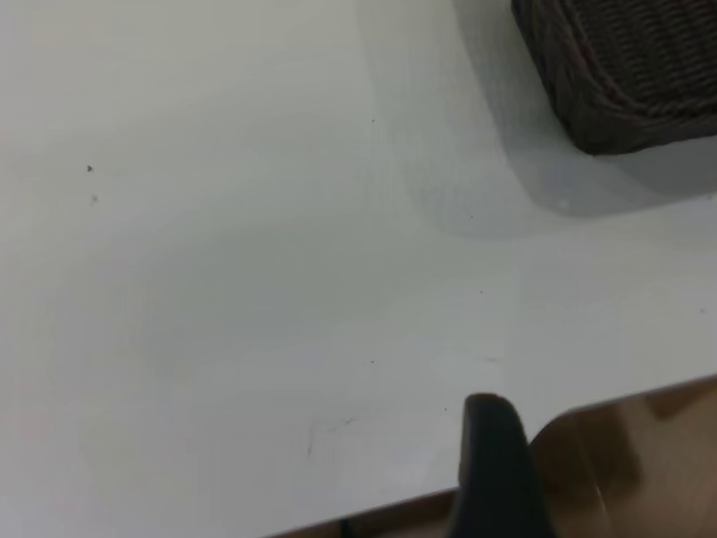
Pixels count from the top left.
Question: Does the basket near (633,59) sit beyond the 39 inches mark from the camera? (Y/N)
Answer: N.

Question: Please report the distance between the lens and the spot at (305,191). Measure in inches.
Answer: 18.0

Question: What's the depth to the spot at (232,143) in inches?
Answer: 18.4

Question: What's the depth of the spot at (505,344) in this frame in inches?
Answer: 16.8

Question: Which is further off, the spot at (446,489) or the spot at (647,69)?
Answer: spot at (647,69)

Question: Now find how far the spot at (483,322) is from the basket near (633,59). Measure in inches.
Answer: 7.8

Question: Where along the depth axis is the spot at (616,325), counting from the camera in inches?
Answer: 17.0

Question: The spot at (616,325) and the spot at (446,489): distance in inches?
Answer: 14.2

